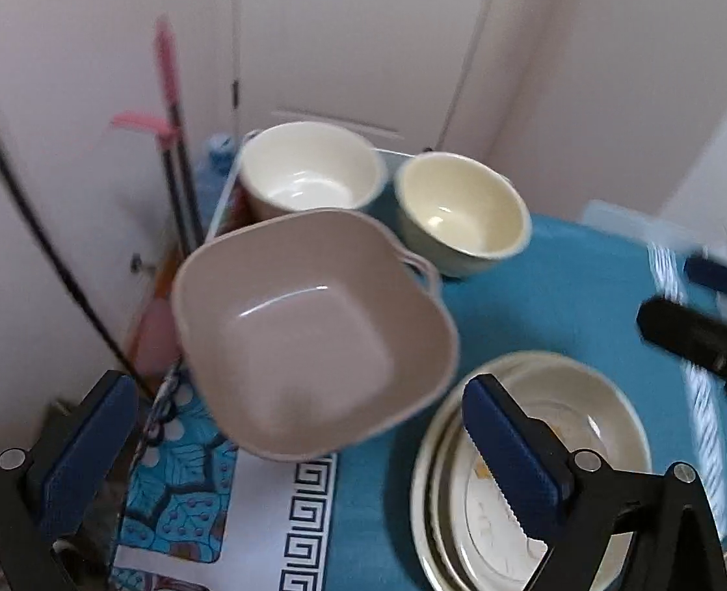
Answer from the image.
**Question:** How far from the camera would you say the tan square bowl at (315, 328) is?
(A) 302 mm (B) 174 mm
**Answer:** (A)

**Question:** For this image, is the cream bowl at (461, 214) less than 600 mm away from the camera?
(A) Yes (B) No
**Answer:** (A)

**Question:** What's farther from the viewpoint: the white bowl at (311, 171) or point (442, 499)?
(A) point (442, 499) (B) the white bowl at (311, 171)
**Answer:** (B)

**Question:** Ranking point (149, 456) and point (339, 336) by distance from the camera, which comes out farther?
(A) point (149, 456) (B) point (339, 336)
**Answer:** (B)

